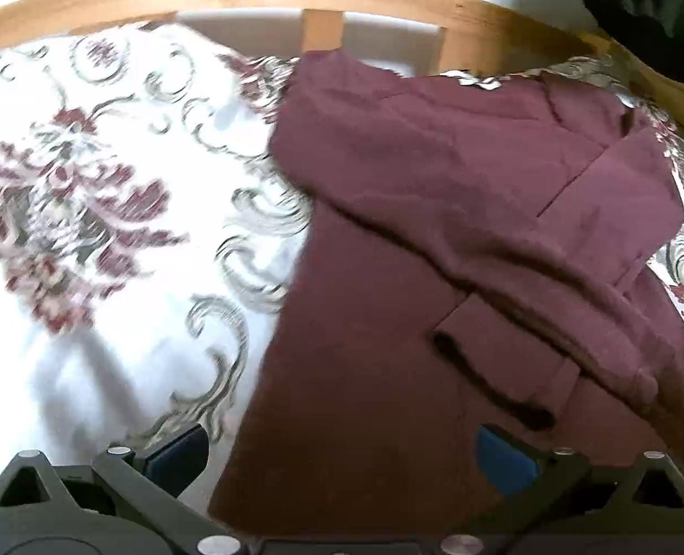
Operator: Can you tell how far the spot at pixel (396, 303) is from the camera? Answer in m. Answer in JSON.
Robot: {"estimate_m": 0.233}
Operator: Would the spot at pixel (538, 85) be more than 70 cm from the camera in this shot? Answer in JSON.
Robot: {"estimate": false}
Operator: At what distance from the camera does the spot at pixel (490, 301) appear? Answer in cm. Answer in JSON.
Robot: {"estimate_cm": 25.0}
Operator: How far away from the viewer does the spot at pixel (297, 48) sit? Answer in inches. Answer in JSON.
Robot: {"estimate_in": 16.8}
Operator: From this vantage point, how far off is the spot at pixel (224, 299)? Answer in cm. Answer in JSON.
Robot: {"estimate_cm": 21.5}
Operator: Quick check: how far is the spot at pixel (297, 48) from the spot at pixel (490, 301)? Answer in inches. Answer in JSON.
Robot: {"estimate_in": 14.3}
